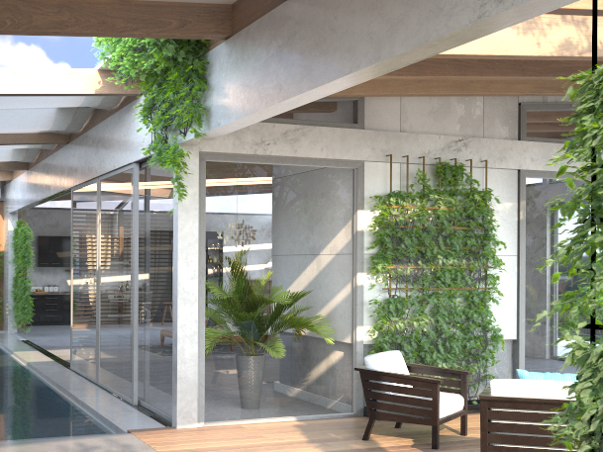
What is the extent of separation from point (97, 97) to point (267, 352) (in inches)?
148

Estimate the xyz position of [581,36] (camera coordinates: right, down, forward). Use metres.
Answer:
(2.32, -1.57, 7.56)

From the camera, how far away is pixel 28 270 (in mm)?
18638

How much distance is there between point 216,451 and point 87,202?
18.8ft

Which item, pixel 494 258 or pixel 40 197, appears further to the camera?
pixel 40 197

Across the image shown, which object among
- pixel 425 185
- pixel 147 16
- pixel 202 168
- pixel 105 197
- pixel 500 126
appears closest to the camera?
pixel 147 16

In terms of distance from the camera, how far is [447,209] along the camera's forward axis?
31.0 feet

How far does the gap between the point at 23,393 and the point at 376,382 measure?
5220 millimetres

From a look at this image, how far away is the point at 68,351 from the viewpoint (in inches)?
611

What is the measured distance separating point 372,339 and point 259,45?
372cm

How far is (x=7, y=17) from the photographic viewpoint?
6.39 m

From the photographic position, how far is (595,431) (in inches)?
142

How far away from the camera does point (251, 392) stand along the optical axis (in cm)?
861

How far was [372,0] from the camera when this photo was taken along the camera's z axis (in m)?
5.10

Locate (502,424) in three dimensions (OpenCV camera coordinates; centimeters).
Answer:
(143, 142, 632)

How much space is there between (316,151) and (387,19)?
404 centimetres

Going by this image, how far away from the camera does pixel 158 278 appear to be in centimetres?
915

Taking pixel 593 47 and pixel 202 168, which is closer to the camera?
pixel 593 47

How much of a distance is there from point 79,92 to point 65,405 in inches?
142

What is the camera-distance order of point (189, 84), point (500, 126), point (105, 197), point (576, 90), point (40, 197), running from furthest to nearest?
point (40, 197) → point (105, 197) → point (500, 126) → point (189, 84) → point (576, 90)

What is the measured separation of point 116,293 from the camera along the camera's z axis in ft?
34.3

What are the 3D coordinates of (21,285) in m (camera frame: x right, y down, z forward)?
(-5.99, 1.26, 18.38)
